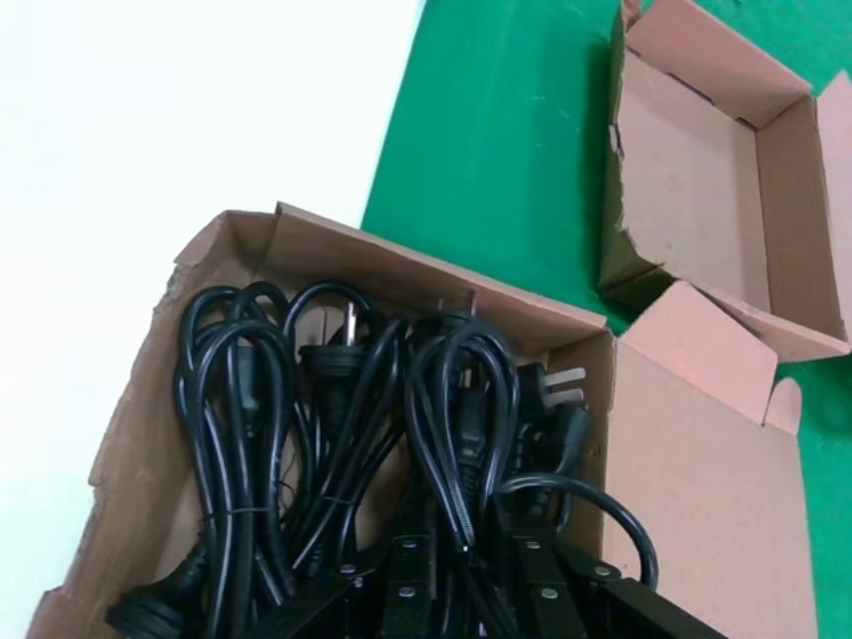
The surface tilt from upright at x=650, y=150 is 89°.
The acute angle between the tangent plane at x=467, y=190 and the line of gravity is 90°.
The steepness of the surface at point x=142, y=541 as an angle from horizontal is 60°.
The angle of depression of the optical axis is 62°.
